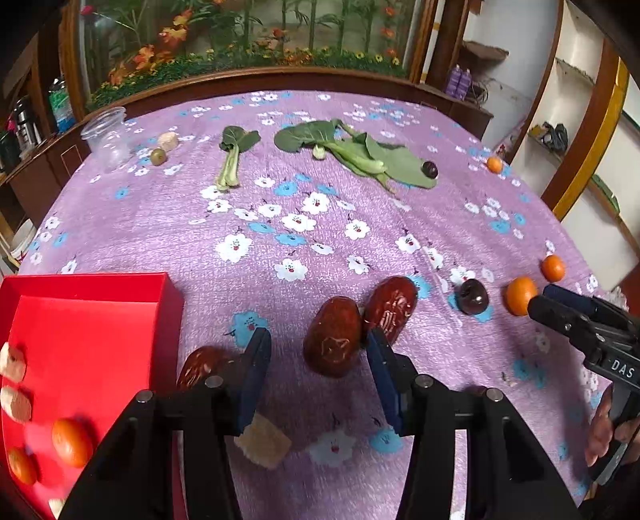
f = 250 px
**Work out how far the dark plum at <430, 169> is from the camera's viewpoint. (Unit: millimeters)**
277 mm.

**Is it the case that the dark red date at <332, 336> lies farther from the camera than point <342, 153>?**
No.

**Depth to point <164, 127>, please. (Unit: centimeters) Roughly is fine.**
34 cm.

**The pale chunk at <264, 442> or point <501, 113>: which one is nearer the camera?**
The pale chunk at <264, 442>.

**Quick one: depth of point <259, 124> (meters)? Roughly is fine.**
0.34 m.

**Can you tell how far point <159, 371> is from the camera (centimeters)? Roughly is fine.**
10 cm.

